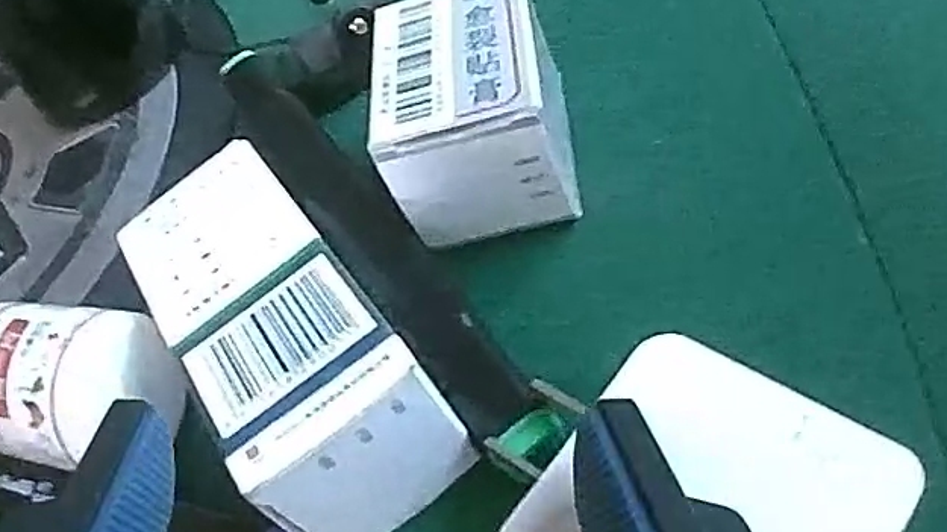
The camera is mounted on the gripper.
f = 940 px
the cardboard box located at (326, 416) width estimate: 33 mm.
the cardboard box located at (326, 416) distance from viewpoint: 144 mm.
